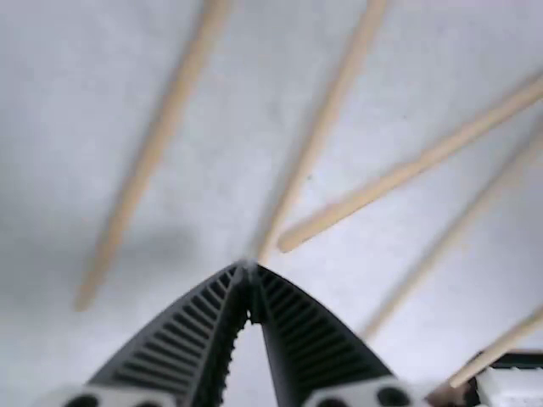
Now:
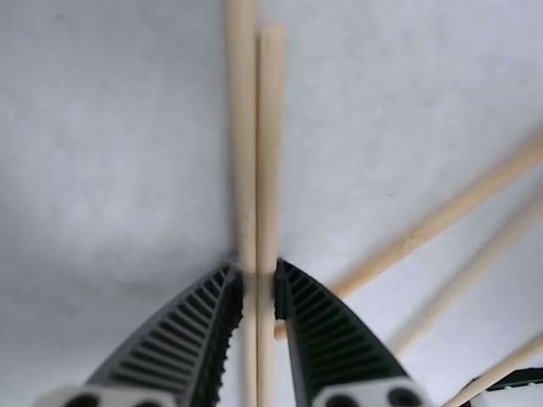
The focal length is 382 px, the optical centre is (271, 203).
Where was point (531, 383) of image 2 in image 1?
[538, 368]
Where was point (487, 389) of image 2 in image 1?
[492, 367]
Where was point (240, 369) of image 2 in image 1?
hidden
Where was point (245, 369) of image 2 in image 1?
hidden
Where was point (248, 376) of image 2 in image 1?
hidden
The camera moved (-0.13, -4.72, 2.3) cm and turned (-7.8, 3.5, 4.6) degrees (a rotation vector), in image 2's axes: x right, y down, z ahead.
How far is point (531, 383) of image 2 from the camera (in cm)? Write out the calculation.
Same point in image 1: (538, 368)
Lens distortion: small
Corrected for the turn = (538, 368) rotated by (7.8, -3.5, -4.6) degrees = (504, 285)
Parallax in y = 285 − 383 = -98 px
Pixels from centre = 285 − 203 = 82 px
Depth = (focal length × move down − pixels from centre × move ahead) / parallax = (382 × (-4.72) − 82 × 2.3) / (-98) = (-1803.04 − 188.6) / (-98) = -1991.64 / (-98) = 20.3 cm
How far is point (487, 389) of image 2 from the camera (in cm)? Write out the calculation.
Same point in image 1: (492, 367)
Lens distortion: small
Corrected for the turn = (492, 367) rotated by (7.8, -3.5, -4.6) degrees = (463, 289)
Parallax in y = 289 − 389 = -100 px
Pixels from centre = 289 − 203 = 86 px
Depth = (focal length × move down − pixels from centre × move ahead) / parallax = (382 × (-4.72) − 86 × 2.3) / (-100) = (-1803.04 − 197.8) / (-100) = -2000.84 / (-100) = 20.0 cm
